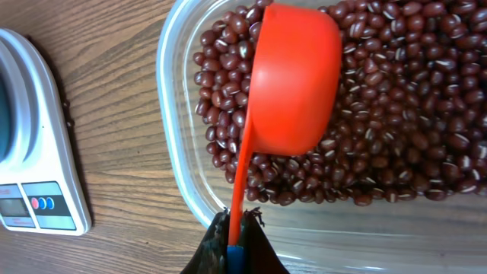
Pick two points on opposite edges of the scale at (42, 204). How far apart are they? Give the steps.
Physical size ≈ 18.5 cm
Edges: (45, 62), (45, 233)
Size in pixels = 233 - 62 = 171 px
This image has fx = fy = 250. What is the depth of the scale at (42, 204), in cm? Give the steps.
Distance from the camera = focal length × physical size / size in pixels = 250 × 18.5 / 171 = 27.0 cm
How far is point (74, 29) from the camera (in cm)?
22.8
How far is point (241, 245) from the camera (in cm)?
6.9
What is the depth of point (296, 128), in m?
0.090
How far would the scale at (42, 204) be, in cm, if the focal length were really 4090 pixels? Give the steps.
Distance from the camera = focal length × physical size / size in pixels = 4090 × 18.5 / 171 = 442.5 cm
